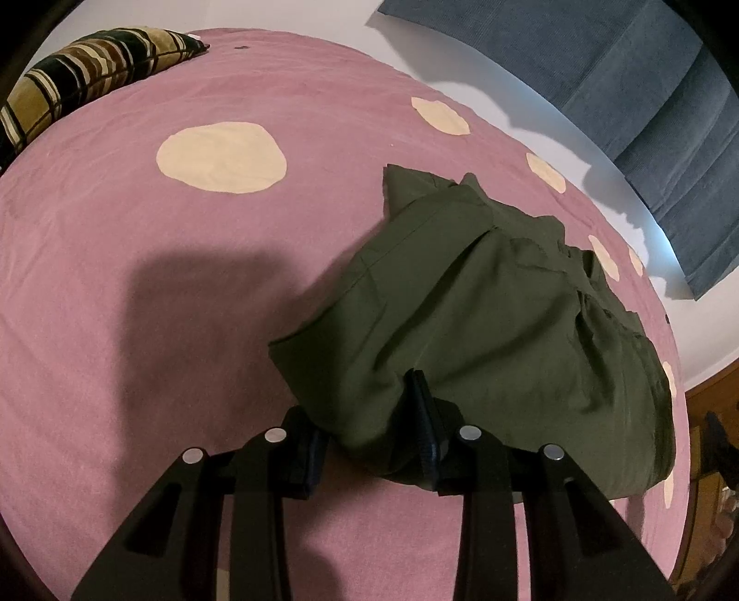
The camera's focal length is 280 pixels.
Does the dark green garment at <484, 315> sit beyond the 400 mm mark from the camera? nope
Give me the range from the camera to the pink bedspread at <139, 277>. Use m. 0.103
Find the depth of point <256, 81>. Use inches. 9.2
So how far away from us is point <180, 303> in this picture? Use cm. 10.9
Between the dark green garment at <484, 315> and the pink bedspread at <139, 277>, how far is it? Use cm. 19.2
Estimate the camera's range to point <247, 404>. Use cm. 10.4
